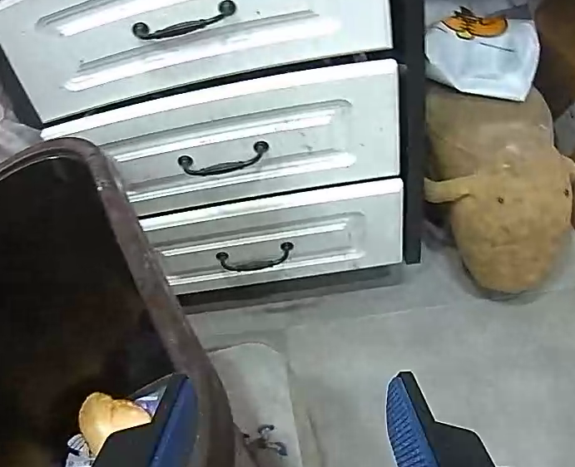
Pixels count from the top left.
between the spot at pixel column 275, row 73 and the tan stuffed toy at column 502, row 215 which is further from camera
The tan stuffed toy at column 502, row 215.
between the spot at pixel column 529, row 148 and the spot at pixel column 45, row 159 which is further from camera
The spot at pixel column 529, row 148.
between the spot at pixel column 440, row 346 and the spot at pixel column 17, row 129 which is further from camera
The spot at pixel column 440, row 346.
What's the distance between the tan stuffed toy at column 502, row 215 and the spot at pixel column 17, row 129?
Around 65.2 cm.
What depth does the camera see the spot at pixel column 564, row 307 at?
Around 74.5 cm.
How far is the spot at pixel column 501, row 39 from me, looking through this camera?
Around 68.9 cm.
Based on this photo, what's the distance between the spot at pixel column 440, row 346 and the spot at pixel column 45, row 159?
Around 62.2 cm.
